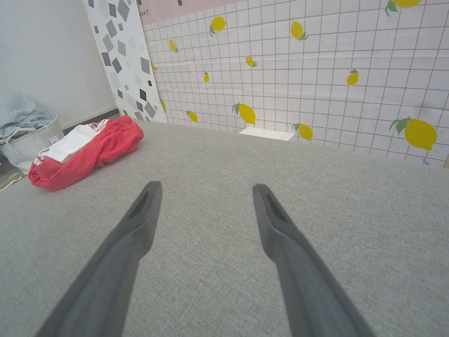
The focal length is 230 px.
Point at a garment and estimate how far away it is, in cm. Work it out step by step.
Pixel: (52, 174)
Opposite edges: (31, 182), (139, 127)
Span in pixels = sqrt((139 - 31)**2 + (182 - 127)**2) = 121 px
Real span ~ 21.6 cm
Distance = focal length * real span / span in pixels = 230 * 21.6 / 121 = 41.1 cm
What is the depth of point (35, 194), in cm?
40.9
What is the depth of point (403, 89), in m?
0.63
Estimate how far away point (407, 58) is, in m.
0.59
